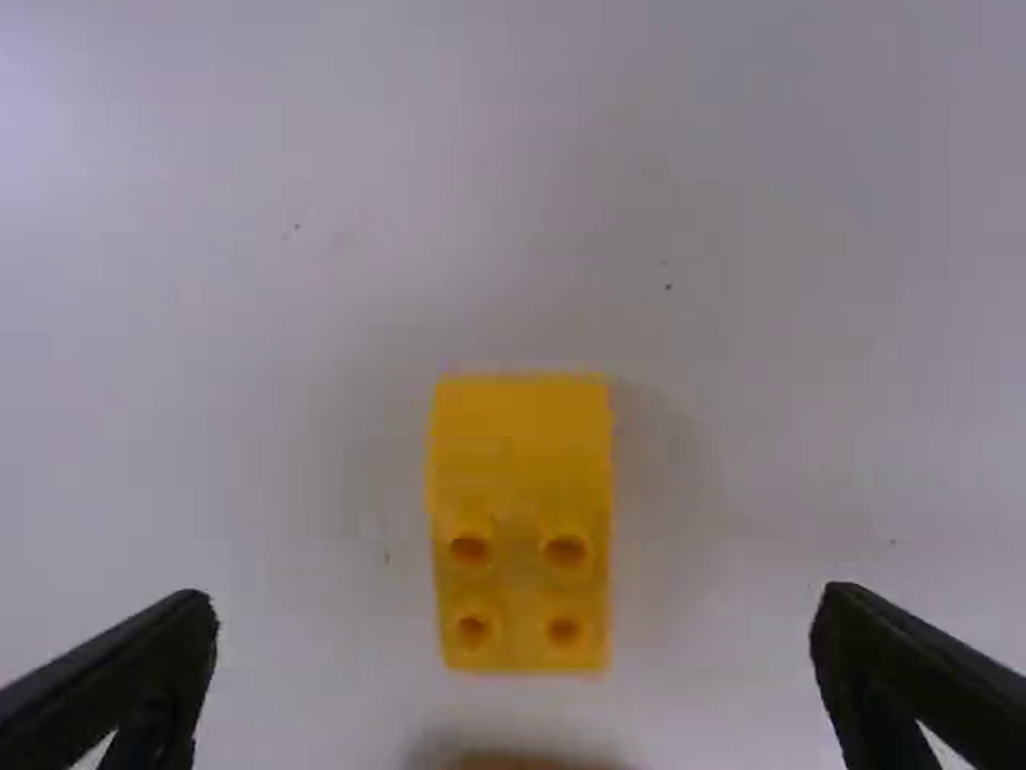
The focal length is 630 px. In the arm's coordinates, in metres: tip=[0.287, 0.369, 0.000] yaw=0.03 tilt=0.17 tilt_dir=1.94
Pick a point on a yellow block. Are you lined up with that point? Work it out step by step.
Yellow block: pixel (521, 520)
Going straight down, the gripper lands at: (522, 594)
Error right in the image ≈ 0.000 m
Error up in the image ≈ 0.013 m
Image right, in the arm's axes = (cos(yaw), sin(yaw)) = (cos(0.03), sin(0.03)) = (1.000, 0.030)
Image up, in the arm's axes = (-sin(yaw), cos(yaw)) = (-0.030, 1.000)
Move = error right * image right + error up * image up = 0.000 * (1.000, 0.030) + 0.013 * (-0.030, 1.000) = (0.000, 0.013) m
Goal = tip + move = (0.287, 0.369) + (0.000, 0.013) = (0.287, 0.382) m
Distance to move = sqrt(0.000^2 + 0.013^2) = 0.013 m
Lined up (within 0.02 m)? 0.013 < 0.02, so yes
